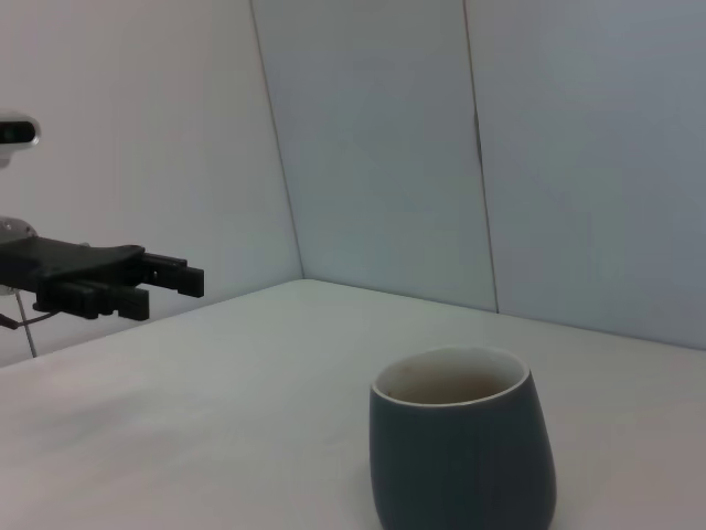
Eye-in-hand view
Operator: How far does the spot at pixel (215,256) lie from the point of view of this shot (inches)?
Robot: The spot at pixel (215,256) sits about 37.5 in away.
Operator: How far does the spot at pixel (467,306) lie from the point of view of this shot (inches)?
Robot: The spot at pixel (467,306) sits about 29.3 in away.
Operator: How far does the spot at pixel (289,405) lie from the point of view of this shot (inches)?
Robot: The spot at pixel (289,405) sits about 21.8 in away.
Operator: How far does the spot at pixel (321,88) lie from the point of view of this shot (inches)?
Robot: The spot at pixel (321,88) sits about 34.0 in away.
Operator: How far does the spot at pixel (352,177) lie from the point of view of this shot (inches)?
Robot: The spot at pixel (352,177) sits about 33.7 in away.
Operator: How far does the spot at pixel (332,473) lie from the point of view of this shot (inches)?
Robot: The spot at pixel (332,473) sits about 17.2 in away.
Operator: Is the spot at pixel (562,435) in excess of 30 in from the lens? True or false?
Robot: False.
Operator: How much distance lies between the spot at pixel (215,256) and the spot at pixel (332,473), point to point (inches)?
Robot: That's roughly 22.4 in.
